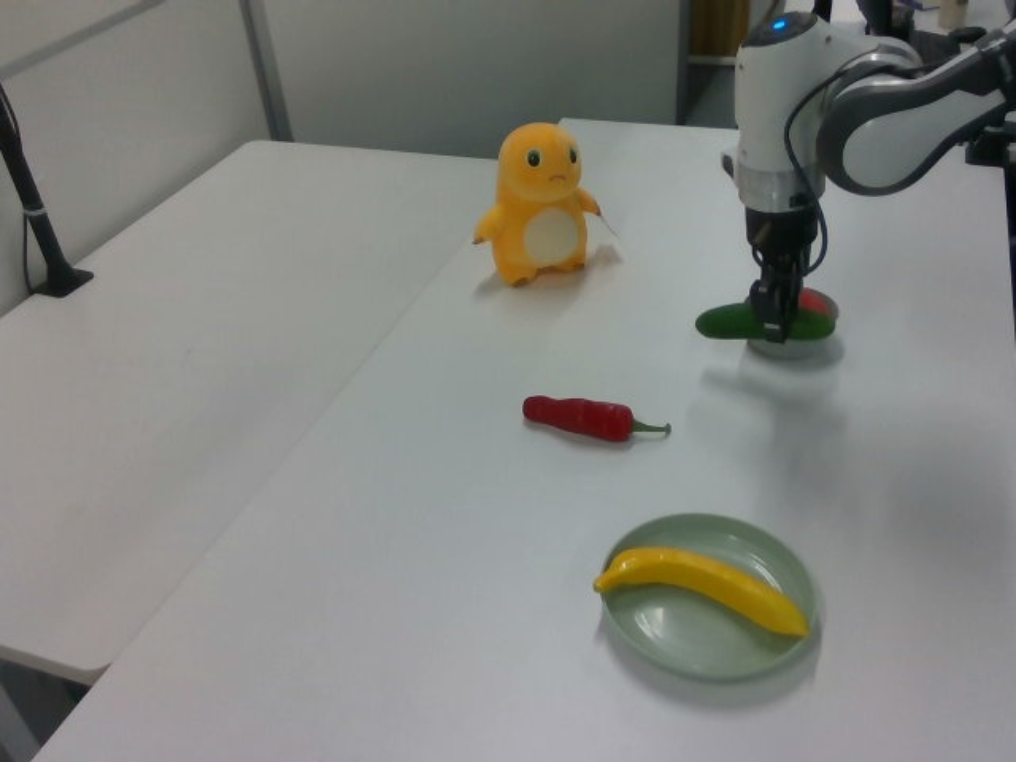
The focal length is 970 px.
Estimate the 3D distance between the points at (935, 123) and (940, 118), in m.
0.005
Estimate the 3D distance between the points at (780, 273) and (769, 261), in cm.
1.8
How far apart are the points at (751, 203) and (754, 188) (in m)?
0.020
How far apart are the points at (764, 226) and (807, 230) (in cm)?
4.5
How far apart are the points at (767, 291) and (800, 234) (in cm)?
6.8
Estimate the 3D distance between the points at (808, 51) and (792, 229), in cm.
18.7
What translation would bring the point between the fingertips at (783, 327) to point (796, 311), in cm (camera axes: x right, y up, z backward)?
1.6, 1.9, -0.4
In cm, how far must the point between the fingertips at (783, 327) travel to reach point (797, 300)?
3.5
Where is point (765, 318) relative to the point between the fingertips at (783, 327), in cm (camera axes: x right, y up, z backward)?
-3.7, 0.7, 6.3
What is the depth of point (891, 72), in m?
0.862
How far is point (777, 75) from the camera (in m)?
0.902
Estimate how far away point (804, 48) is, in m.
0.890
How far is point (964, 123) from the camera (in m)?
0.820
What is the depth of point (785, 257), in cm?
104.3
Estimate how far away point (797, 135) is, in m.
0.939
